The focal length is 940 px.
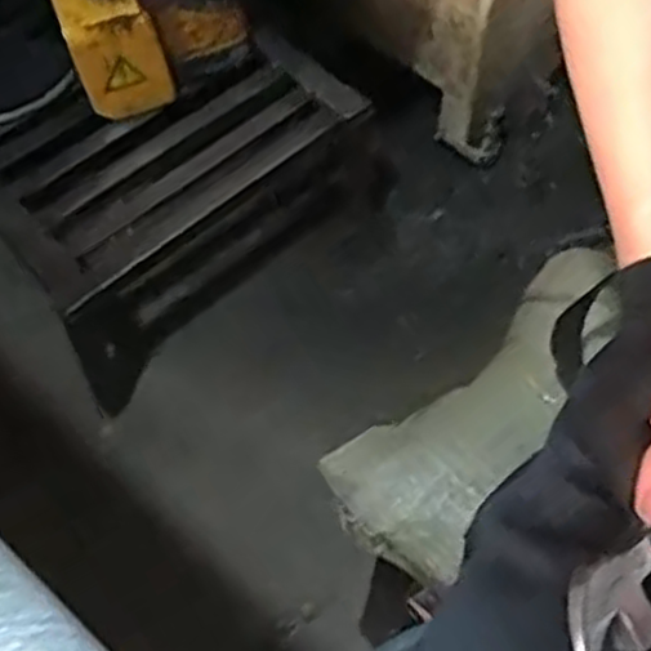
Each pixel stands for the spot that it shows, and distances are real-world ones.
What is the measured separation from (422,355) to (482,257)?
0.591 ft

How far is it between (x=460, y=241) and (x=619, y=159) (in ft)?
3.086

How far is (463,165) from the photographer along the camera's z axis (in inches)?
55.87

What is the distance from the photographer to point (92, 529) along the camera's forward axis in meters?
1.204

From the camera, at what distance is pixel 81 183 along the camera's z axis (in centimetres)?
113.1

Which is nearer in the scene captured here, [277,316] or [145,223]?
[145,223]

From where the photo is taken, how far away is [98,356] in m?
1.245

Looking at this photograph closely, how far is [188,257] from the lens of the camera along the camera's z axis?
1.295m

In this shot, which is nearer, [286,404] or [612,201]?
[612,201]

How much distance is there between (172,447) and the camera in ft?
4.158

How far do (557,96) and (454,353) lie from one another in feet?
1.376

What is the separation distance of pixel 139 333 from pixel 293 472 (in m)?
0.282

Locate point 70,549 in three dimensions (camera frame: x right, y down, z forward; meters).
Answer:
(-0.323, 0.283, 1.188)

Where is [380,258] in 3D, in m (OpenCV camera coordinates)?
(0.082, -0.099, 1.396)

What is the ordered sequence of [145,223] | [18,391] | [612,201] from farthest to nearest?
1. [18,391]
2. [145,223]
3. [612,201]

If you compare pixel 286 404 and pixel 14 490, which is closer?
pixel 14 490

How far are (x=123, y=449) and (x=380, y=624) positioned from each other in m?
0.431

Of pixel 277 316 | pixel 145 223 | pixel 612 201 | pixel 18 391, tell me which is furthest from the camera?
pixel 277 316

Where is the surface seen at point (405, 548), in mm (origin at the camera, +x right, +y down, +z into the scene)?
(56, 156, 663)

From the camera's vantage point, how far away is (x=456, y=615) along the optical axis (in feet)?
1.499

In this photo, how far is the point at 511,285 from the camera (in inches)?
55.84

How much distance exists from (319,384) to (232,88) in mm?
427

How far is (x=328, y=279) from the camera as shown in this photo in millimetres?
1368
